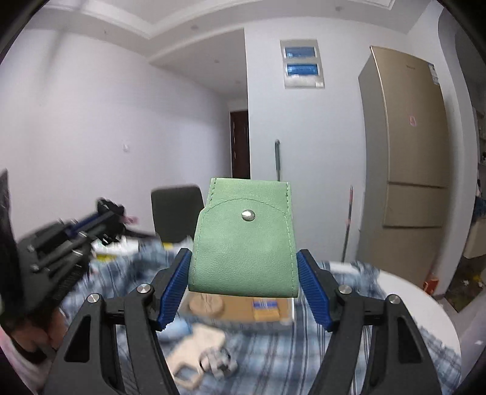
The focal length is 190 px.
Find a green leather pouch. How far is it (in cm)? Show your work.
Pixel: (243, 243)
Opposite edges: (195, 235), (295, 241)
Size in the image = sqrt((295 - 195)^2 + (241 - 235)^2) = 100 px
Actual size: about 6.8 cm
Depth = focal length * actual size / size in the image = 190 * 6.8 / 100 = 12.9 cm
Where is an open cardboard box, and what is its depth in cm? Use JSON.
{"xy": [240, 307], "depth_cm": 38.9}
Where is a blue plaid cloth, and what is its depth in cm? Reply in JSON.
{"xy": [273, 349], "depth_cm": 26.6}
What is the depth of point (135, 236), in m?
0.65
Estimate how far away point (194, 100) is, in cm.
271.4
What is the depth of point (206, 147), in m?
3.23
